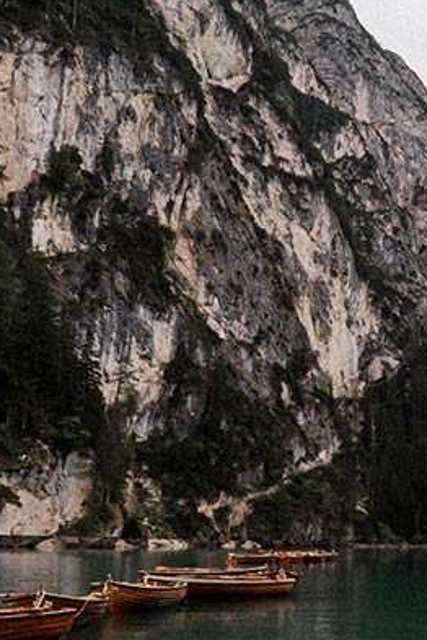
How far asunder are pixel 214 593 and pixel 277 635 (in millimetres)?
15636

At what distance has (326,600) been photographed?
198ft

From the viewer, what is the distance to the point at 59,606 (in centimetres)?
3779

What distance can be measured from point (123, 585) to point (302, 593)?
70.5 feet

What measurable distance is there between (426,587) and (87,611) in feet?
130

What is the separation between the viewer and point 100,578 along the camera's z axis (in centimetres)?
6352

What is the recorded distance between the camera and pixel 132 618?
47.2 meters

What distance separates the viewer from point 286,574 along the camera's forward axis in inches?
2504

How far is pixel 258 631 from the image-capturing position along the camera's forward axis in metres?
44.1

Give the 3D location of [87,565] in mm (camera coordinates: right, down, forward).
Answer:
(-10546, 20698, 75416)

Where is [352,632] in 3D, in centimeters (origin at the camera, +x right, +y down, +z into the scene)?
(686, 1547, 4436)

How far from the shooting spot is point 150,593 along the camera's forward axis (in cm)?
4895

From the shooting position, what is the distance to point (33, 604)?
37525 millimetres

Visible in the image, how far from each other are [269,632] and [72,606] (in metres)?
10.2

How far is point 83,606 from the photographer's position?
4060 centimetres

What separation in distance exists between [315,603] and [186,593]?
28.4ft

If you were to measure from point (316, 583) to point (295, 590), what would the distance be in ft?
26.6

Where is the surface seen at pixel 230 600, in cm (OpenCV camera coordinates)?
(110, 1803, 5770)
